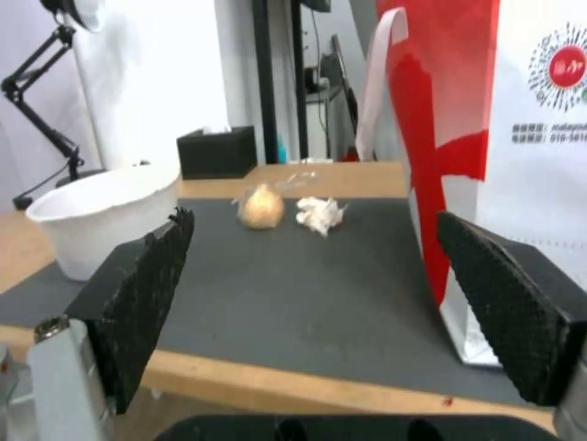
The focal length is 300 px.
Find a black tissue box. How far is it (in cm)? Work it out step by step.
Position in the image: (214, 155)
Edges: (179, 156), (255, 151)
Size in pixels = sqrt((255 - 179)**2 + (156 - 151)**2) = 76 px
Actual size ~ 22.3 cm
Depth = focal length * actual size / size in pixels = 300 * 22.3 / 76 = 88.0 cm
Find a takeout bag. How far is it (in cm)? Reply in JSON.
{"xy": [486, 80], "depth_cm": 23.0}
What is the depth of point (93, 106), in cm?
105.4
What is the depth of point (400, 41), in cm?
29.5
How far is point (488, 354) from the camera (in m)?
0.27
